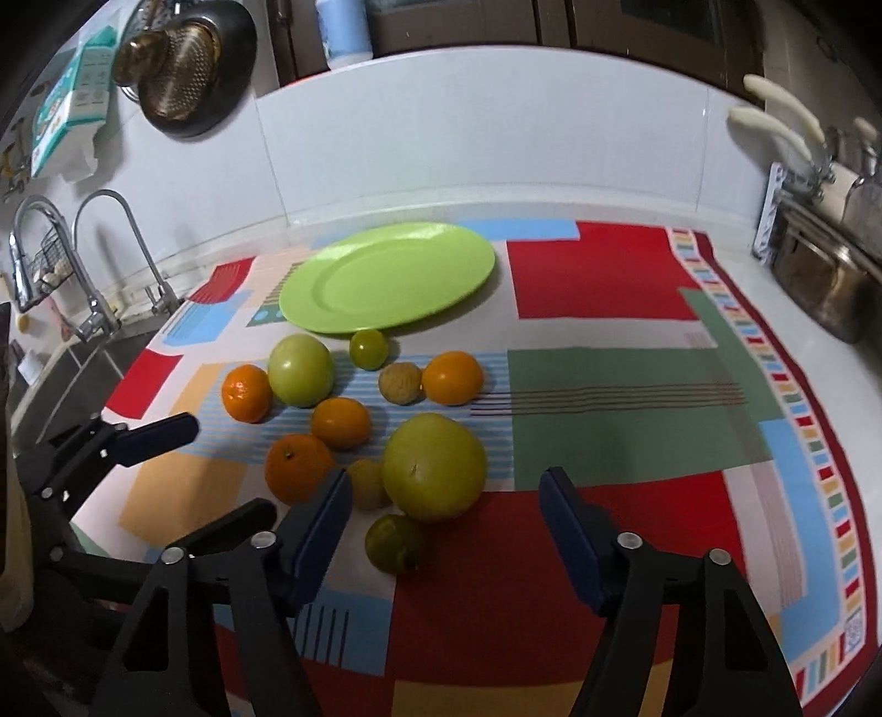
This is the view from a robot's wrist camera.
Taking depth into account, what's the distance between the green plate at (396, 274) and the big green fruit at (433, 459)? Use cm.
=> 24.4 cm.
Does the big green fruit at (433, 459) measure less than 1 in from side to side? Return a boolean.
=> False
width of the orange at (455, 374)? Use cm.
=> 3.6 cm.
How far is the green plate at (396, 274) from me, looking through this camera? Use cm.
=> 33.2 cm.
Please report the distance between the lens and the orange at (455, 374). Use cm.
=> 19.6 cm.
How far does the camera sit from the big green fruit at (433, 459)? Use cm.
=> 13.7 cm.
